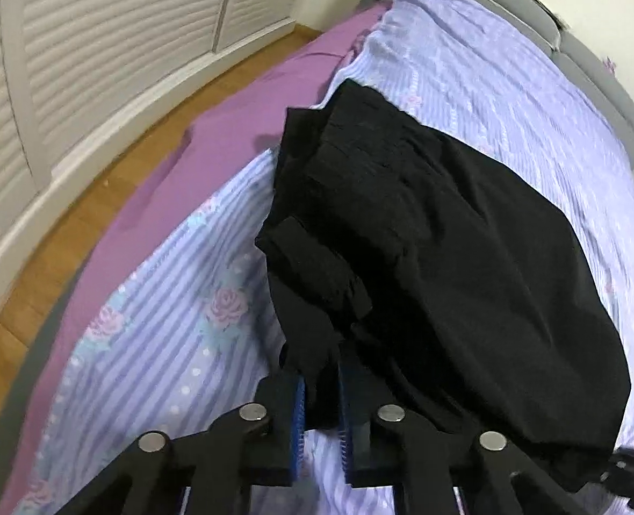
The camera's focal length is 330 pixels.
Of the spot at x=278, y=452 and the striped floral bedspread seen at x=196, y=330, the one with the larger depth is the striped floral bedspread seen at x=196, y=330.
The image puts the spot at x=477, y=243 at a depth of 177 mm.
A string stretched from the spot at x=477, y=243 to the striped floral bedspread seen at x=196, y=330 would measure 158 mm.
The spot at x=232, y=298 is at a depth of 148 mm.
